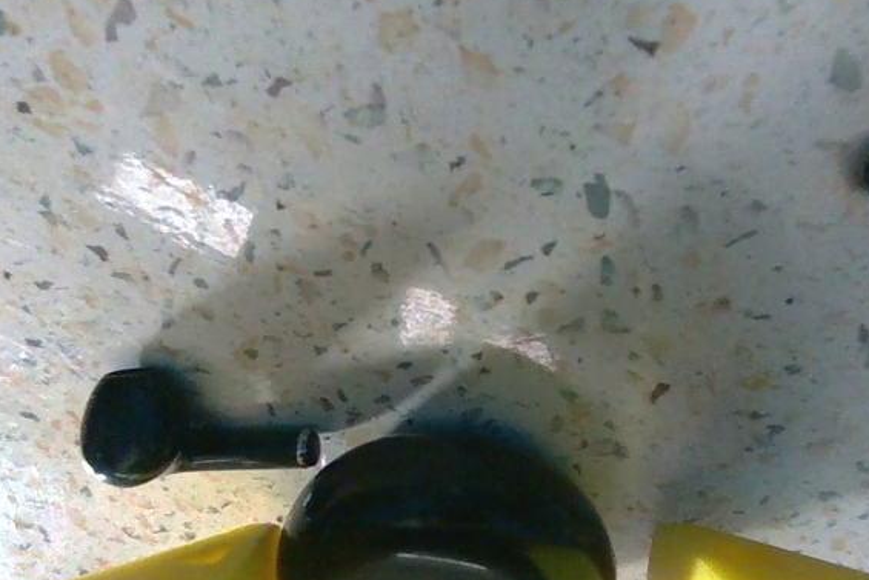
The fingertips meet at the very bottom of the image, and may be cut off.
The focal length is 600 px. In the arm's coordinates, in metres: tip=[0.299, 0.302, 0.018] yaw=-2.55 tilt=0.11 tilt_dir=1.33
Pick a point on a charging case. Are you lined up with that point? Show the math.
Charging case: at (442, 570)
Spot straight below the gripper: (466, 553)
Gap right in the image: about -0.002 m
Gap up in the image: about 0.016 m (measured parallel to the ground, though from here the point appears below the landing spot)
Image right, in the arm's axes = (cos(yaw), sin(yaw)) = (cos(-2.55), sin(-2.55)) = (-0.830, -0.558)
Image up, in the arm's axes = (-sin(yaw), cos(yaw)) = (0.558, -0.830)
Move = gap right * image right + gap up * image up = -0.002 * (-0.830, -0.558) + 0.016 * (0.558, -0.830) = (0.011, -0.012) m
Target = tip + move = (0.299, 0.302) + (0.011, -0.012) = (0.310, 0.290) m
Length of the move = sqrt(0.011^2 + (-0.012)^2) = 0.016 m
Lined up (within 0.02 m)? 0.016 < 0.02, so yes
